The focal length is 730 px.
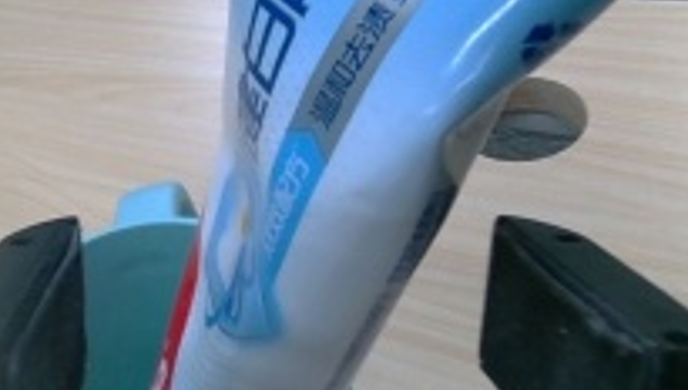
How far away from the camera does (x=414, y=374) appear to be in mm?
239

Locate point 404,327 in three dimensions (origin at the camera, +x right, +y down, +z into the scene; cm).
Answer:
(1.9, 4.5, 25.1)

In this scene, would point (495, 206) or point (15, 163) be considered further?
point (15, 163)

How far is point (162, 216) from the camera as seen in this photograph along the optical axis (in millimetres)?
163

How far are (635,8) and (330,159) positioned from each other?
1.022ft

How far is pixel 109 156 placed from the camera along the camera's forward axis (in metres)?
0.342

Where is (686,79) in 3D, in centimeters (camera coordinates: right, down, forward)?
(12.9, -4.4, 30.8)

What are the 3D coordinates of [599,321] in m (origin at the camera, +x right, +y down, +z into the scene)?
(0.026, 0.013, 0.080)

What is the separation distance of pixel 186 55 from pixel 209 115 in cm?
5.6

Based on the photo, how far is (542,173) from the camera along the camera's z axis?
0.945 ft

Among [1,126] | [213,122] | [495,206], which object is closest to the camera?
[495,206]

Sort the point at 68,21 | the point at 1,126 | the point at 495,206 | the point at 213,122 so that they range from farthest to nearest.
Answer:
the point at 68,21, the point at 1,126, the point at 213,122, the point at 495,206

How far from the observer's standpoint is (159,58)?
1.281 feet

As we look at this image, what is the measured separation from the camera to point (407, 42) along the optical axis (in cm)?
6.2

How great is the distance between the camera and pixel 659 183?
10.85 inches

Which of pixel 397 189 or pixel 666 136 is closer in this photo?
pixel 397 189

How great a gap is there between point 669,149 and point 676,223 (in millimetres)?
35

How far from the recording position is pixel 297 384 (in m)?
0.082

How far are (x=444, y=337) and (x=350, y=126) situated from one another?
19.1cm

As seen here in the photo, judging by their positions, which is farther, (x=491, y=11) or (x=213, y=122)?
(x=213, y=122)

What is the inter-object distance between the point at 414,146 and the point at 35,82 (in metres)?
0.389

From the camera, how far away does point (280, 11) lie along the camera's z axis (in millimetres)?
69
